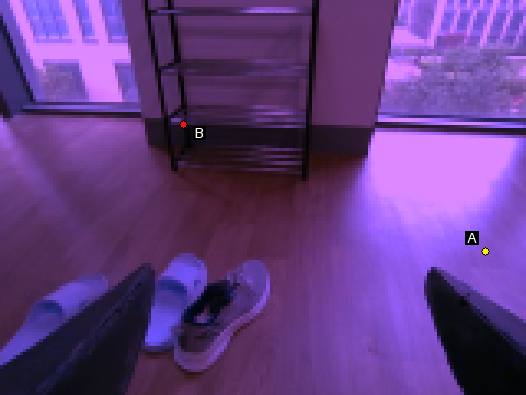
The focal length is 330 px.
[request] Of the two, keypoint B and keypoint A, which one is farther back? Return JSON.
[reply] {"value": "keypoint B"}
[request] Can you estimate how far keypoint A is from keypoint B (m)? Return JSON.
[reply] {"value_m": 1.132}
